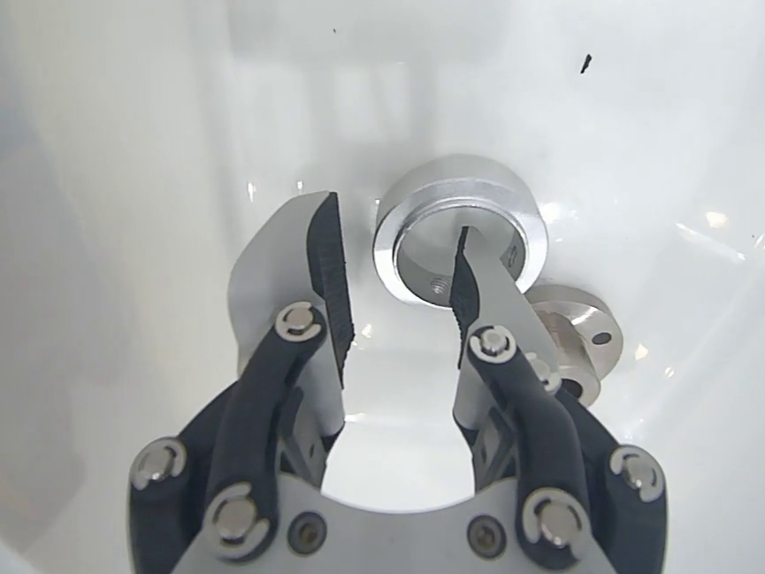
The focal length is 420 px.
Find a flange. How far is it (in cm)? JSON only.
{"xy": [443, 195], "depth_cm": 11.5}
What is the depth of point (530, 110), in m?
0.111
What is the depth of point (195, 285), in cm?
14.9
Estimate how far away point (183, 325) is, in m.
0.161
